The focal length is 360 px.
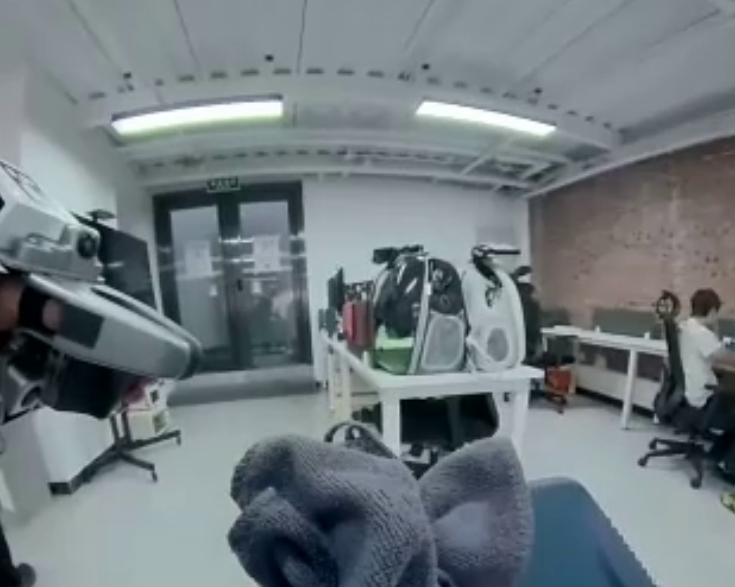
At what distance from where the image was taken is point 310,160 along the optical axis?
4463mm

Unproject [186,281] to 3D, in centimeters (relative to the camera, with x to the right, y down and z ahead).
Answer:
(-235.6, -25.7, 454.8)

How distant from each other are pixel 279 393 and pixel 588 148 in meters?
4.76

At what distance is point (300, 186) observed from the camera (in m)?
4.89

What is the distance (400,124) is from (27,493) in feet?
14.65

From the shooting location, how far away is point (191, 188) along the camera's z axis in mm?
4608

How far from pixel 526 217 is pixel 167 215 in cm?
493.8

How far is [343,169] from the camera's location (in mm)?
4506

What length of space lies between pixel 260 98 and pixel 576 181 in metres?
3.74

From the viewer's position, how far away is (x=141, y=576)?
3.334 feet

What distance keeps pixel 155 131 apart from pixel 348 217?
2.51 m

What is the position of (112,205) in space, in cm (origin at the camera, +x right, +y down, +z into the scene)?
(-241.7, -101.1, 318.7)

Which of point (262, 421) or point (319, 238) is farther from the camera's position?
point (319, 238)

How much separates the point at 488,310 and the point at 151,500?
82.15 inches

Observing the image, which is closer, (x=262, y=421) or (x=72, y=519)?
(x=72, y=519)

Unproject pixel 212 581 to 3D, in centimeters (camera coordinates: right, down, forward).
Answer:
(-62.5, 111.6, 104.4)

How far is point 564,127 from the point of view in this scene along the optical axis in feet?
11.65

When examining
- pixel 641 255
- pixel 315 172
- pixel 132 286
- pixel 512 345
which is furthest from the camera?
pixel 315 172

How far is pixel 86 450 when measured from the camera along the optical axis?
1989 mm

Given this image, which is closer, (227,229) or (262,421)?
(262,421)

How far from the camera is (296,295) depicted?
15.658 ft

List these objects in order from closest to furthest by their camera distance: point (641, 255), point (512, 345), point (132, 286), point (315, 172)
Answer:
point (512, 345) → point (132, 286) → point (641, 255) → point (315, 172)

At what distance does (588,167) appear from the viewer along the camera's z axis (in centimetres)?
410.3
